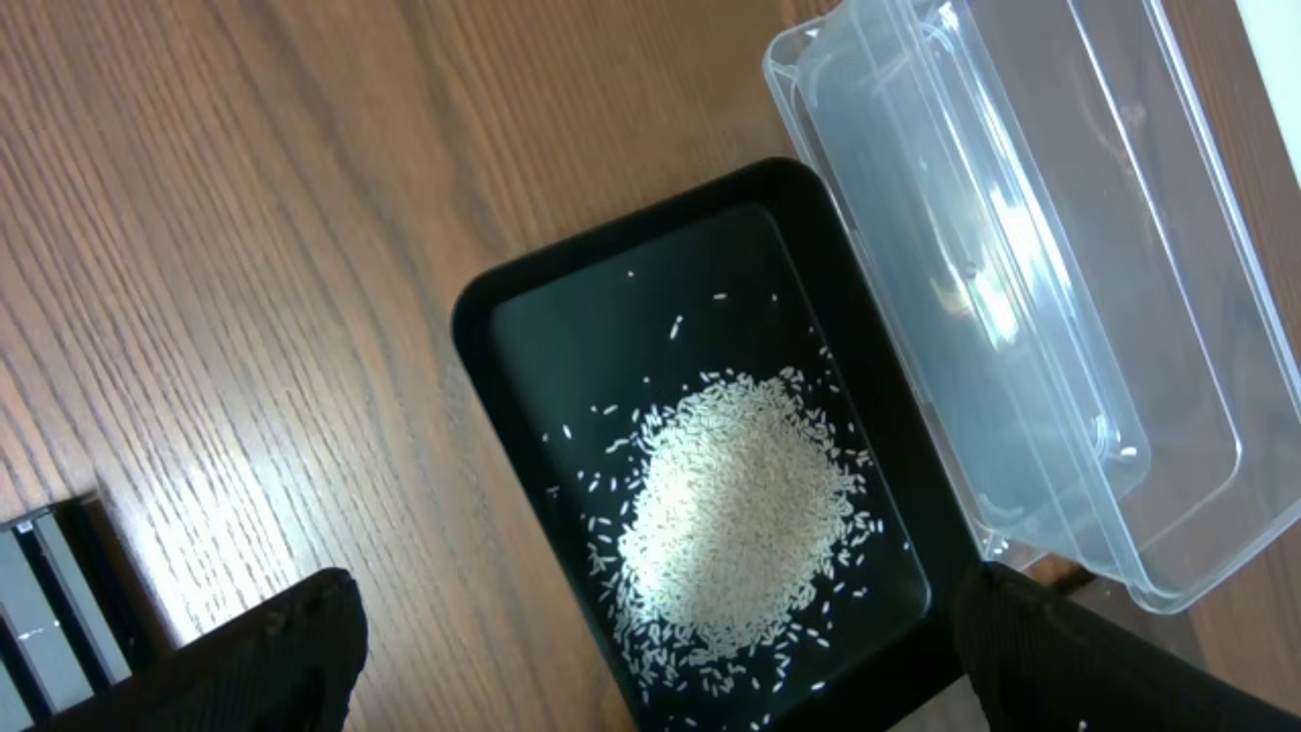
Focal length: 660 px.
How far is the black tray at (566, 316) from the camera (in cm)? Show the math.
Physical span ≈ 18.9 cm
Opposite edges: (557, 553), (915, 405)
Apparent span = √((915 - 557)² + (553 - 405)²) = 387 px
Distance from the camera = focal length × physical span / apparent span = 660 × 18.9 / 387 = 32.2 cm
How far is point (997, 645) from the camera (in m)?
0.087
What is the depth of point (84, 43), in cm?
26.4
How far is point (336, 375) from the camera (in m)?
0.285
